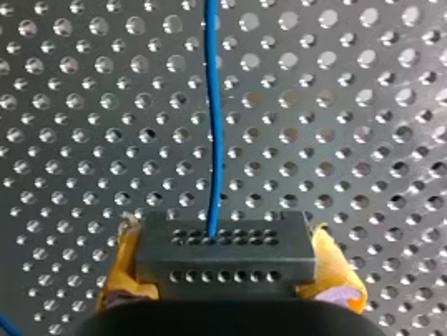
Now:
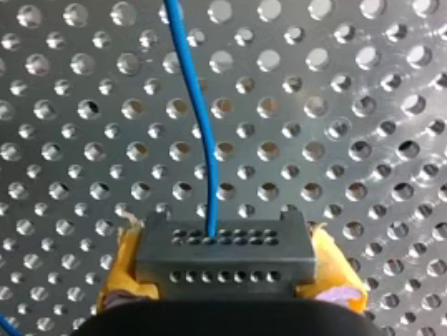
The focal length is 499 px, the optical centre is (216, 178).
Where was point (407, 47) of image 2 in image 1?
[437, 89]
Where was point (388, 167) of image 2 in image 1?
[421, 183]
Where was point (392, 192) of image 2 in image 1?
[425, 203]
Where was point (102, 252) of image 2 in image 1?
hidden
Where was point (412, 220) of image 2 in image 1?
[441, 226]
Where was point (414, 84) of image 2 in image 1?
[442, 117]
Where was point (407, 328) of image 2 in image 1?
[437, 318]
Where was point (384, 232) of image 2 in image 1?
[418, 236]
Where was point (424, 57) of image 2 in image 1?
out of view
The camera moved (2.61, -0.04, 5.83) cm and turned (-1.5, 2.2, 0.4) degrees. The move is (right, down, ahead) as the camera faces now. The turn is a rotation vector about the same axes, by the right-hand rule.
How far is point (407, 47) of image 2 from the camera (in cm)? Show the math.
Match in image 1: (437, 89)
Lens distortion: small
Without the rotation = (437, 89) rotated by (1.5, -2.2, -0.4) degrees = (415, 76)
Shift in y = 76 − 47 = 29 px
Pixels from centre = 76 − 178 = -102 px
Depth = (focal length × move down − pixels from centre × move ahead) / shift = (499 × (-0.04) − (-102) × 5.83) / 29 = (-19.96 − (-594.66)) / 29 = 574.7 / 29 = 19.8 cm
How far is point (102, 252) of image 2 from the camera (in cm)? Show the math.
Match in image 1: hidden, so can't triangulate
Depth ≈ 25.3 cm
